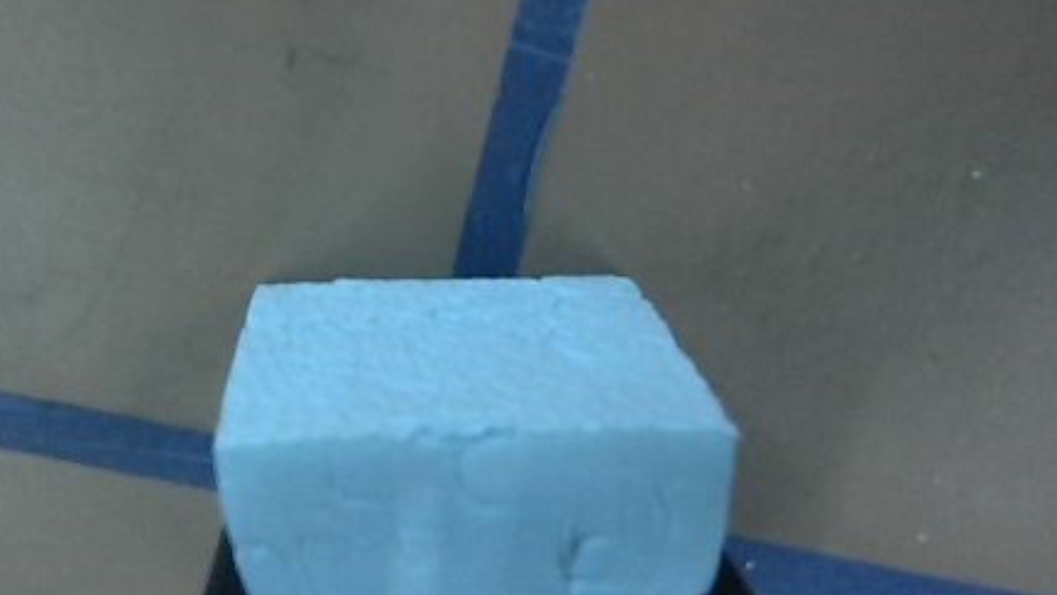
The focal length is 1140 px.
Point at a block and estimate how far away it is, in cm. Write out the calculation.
Pixel: (475, 476)
Edge pixels: (226, 517), (725, 517)
Apparent size = 725 - 226 = 499 px
Actual size ~ 5.4 cm
Depth = focal length * actual size / apparent size = 1140 * 5.4 / 499 = 12.3 cm
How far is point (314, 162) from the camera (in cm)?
17.4
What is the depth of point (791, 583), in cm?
19.1
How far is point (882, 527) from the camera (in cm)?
18.9
